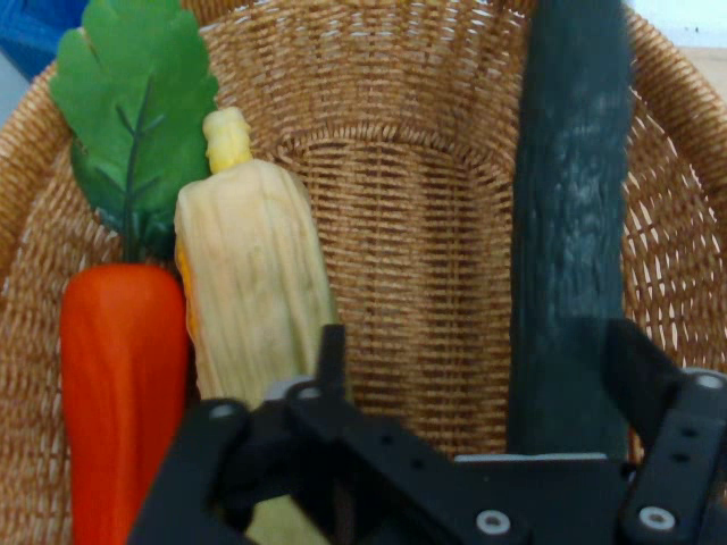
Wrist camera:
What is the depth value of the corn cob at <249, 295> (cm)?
Approx. 23.0 cm

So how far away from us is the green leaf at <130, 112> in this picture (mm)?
Approx. 242 mm

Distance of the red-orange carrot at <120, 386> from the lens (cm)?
Approx. 23.4 cm

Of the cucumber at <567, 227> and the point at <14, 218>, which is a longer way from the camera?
The point at <14, 218>

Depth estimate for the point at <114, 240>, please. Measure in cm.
Approx. 26.8 cm

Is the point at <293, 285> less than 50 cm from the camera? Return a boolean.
True

